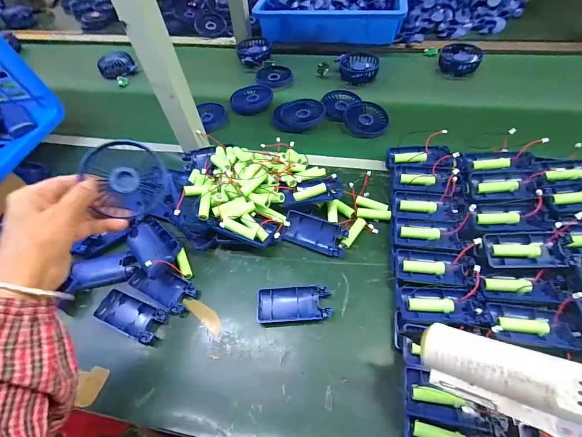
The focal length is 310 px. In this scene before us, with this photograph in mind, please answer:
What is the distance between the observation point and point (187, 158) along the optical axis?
21.52 inches

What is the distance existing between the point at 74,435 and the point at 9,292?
2.737 feet

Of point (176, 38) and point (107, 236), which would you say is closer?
point (107, 236)

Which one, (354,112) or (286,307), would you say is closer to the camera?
(286,307)

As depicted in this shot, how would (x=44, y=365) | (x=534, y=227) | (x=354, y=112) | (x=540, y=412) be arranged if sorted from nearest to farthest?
(x=540, y=412) → (x=44, y=365) → (x=534, y=227) → (x=354, y=112)

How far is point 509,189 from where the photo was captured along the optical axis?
1.413ft

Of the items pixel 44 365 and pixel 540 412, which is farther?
pixel 44 365

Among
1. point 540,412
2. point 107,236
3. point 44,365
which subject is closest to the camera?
point 540,412

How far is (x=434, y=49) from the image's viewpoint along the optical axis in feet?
2.422

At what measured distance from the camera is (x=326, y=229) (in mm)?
448

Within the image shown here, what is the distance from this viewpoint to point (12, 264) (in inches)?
9.93

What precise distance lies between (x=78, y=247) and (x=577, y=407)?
1.813ft

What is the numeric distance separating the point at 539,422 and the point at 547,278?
22.8cm

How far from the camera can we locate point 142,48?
1.364 feet

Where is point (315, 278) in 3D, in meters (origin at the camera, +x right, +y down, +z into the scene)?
(0.033, 0.083, 0.428)

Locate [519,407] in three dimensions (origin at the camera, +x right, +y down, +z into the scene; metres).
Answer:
(0.158, 0.130, 0.214)

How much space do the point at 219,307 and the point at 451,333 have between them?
0.278m

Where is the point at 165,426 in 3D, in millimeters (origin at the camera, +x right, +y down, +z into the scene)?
(-139, 231, 344)

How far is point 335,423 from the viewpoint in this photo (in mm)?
331

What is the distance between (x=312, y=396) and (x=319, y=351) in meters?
0.048

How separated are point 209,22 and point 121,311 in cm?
80.5

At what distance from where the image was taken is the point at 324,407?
0.341m

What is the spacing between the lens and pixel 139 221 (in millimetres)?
469
